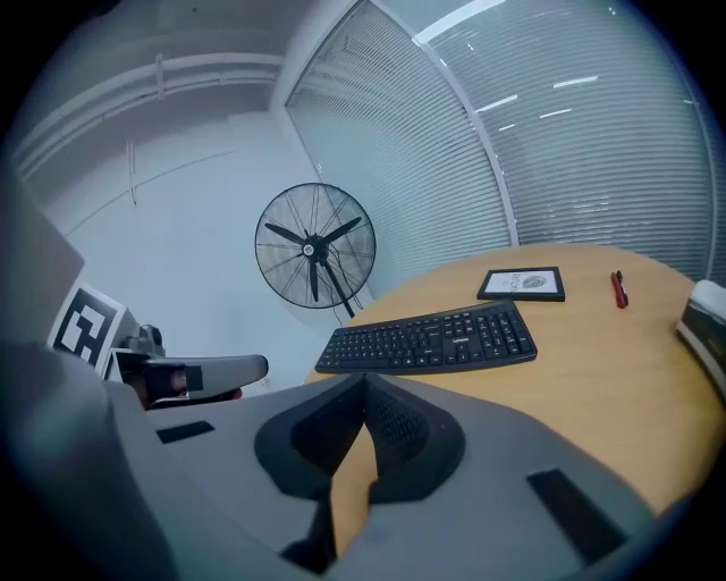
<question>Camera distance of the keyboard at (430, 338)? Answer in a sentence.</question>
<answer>In this image, the depth of the keyboard at (430, 338) is roughly 302 millimetres.</answer>
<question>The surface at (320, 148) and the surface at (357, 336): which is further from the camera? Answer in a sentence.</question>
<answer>Between the surface at (320, 148) and the surface at (357, 336), the more distant from the lens is the surface at (320, 148).</answer>
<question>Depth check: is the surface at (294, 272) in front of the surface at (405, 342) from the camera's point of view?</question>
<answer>No.</answer>
